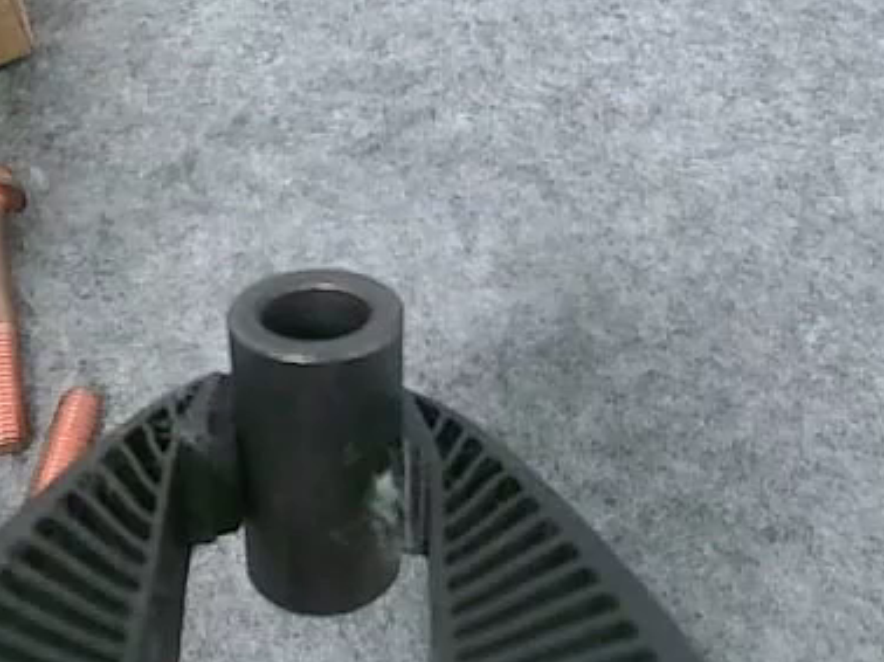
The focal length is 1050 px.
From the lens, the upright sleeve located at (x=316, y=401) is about 0.11m away.
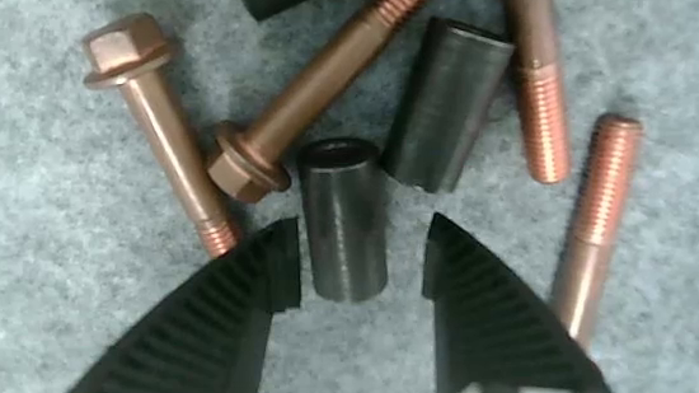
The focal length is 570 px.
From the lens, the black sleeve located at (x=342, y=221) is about 0.12m away.
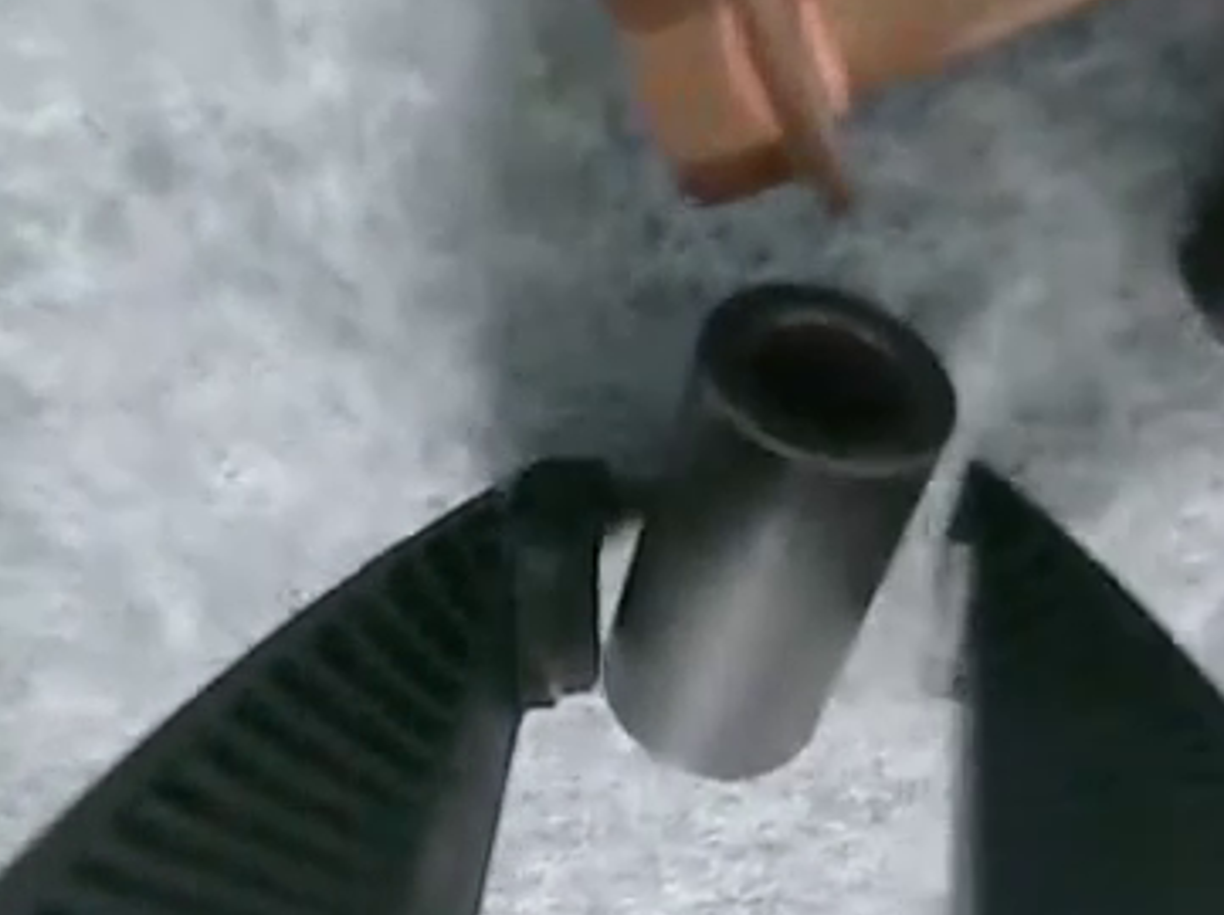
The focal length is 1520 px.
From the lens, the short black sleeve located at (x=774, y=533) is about 0.10m away.
